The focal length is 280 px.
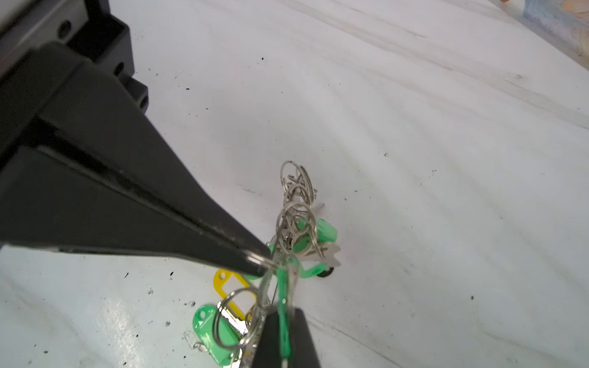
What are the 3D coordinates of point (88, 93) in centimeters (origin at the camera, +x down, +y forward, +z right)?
(-2.2, 7.0, -5.4)

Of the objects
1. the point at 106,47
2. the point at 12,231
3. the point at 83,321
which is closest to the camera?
the point at 12,231

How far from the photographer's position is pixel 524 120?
1.066ft

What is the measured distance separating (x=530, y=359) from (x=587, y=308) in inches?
2.71

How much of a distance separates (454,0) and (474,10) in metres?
0.03

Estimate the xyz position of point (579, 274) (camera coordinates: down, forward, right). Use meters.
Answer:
(0.073, 0.266, 0.250)

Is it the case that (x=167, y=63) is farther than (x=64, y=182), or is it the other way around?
(x=167, y=63)

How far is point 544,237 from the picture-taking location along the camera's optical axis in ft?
0.91

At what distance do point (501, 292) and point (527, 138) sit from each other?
16.4 cm

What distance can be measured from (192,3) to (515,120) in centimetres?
43.2

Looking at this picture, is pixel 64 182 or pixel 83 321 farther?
pixel 83 321

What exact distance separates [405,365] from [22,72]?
27.8 centimetres

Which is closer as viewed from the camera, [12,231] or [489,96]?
[12,231]

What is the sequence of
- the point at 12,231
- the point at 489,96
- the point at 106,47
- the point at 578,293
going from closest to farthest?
the point at 12,231 → the point at 106,47 → the point at 578,293 → the point at 489,96

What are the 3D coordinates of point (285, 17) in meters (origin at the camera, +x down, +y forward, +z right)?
(-0.214, 0.375, -0.014)

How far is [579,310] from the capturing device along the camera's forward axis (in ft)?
0.83

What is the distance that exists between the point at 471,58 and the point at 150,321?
1.459 feet

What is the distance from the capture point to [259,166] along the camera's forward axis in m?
0.29

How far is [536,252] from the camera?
27.1cm

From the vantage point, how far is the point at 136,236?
0.253 ft

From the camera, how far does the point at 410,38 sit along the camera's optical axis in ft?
1.20

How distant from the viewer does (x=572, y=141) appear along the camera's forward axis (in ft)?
1.04

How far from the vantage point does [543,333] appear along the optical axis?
0.25 m
